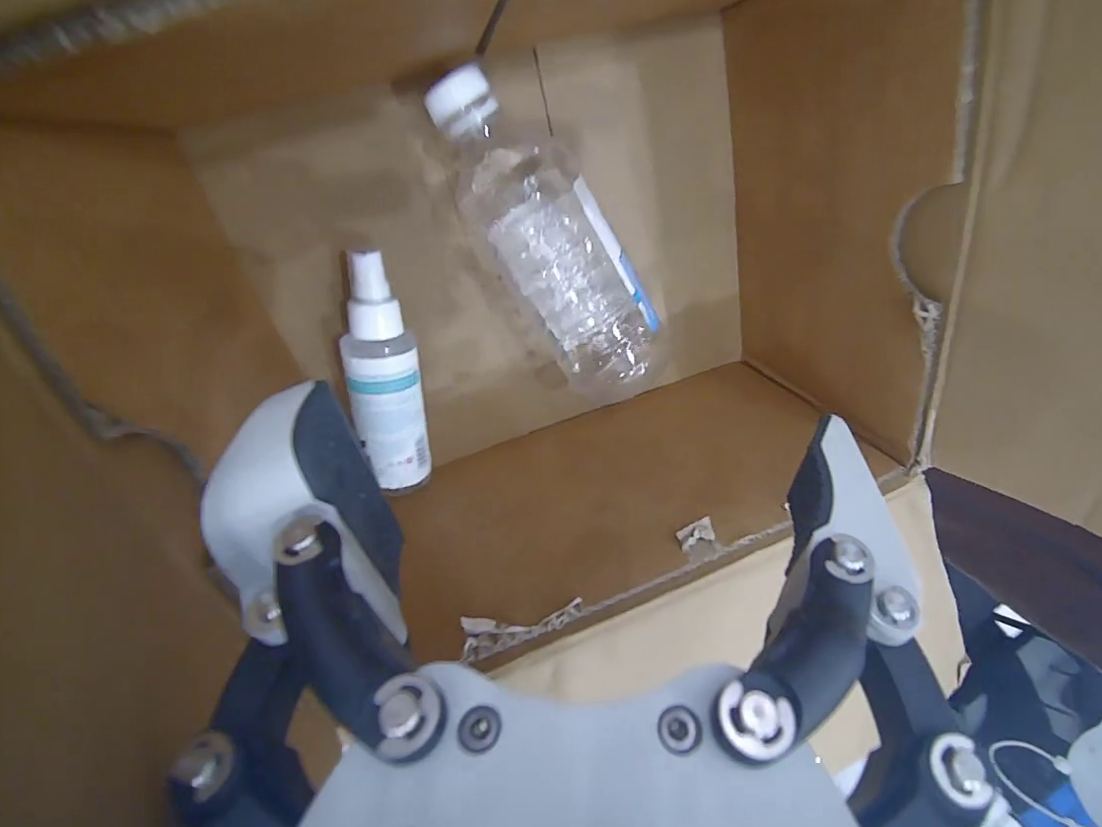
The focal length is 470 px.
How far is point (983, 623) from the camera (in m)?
1.305
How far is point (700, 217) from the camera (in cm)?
30.3
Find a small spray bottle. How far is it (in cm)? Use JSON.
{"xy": [384, 363], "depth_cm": 24.8}
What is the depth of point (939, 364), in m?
0.205
